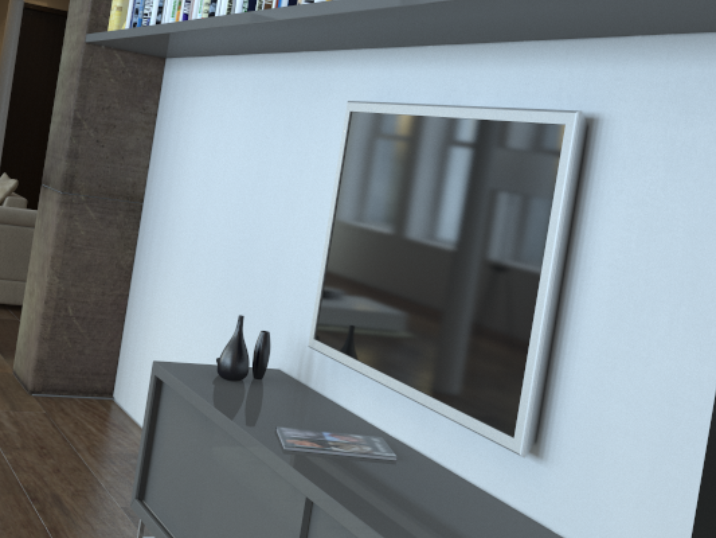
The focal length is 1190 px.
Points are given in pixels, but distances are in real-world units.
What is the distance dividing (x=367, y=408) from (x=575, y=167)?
1213mm

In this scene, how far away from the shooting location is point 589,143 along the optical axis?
274cm

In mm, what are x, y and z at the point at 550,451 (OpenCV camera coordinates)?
(446, 423, 2758)

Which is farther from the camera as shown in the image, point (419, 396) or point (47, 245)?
point (47, 245)

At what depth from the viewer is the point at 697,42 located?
243 cm

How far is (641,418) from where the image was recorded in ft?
8.12

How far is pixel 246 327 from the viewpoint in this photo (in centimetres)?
462

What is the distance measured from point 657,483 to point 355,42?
1899 mm

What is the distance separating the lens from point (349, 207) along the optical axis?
3.76m

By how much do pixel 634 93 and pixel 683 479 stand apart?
33.5 inches

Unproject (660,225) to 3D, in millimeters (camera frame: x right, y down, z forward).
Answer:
(640, -92, 2479)

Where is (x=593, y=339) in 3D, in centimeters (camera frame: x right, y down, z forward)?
(53, 16, 265)

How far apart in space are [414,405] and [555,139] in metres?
0.97

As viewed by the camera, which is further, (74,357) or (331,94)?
(74,357)

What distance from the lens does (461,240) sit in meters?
3.11

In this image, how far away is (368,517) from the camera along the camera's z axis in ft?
8.62

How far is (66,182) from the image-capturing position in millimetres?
5961

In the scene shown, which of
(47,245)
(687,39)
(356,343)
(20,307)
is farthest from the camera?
(20,307)

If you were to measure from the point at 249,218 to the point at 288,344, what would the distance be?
27.7 inches

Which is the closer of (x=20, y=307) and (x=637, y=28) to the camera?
(x=637, y=28)

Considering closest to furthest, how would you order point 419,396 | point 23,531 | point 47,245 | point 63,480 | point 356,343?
point 419,396
point 356,343
point 23,531
point 63,480
point 47,245

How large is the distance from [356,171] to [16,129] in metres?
13.4

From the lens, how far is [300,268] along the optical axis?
166 inches
